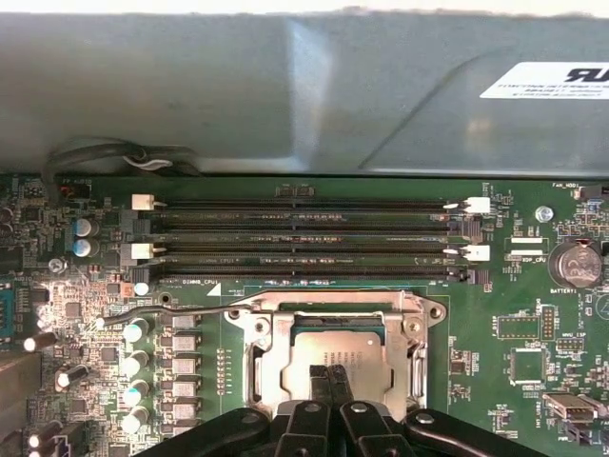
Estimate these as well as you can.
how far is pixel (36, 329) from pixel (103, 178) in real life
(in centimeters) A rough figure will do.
8 centimeters
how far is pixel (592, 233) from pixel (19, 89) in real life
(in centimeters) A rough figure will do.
23 centimeters
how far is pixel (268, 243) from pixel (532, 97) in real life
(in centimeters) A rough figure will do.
12 centimeters
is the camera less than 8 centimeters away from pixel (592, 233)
no
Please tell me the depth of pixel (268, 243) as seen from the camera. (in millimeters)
173 millimeters
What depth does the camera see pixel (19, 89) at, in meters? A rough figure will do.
0.09 meters
